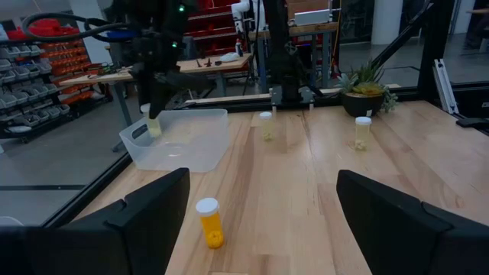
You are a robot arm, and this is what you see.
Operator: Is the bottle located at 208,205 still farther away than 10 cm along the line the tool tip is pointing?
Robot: yes
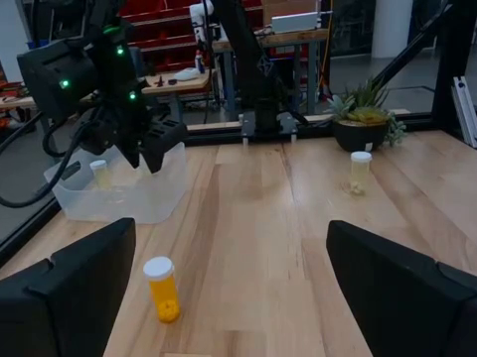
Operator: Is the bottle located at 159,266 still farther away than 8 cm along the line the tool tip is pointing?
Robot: yes
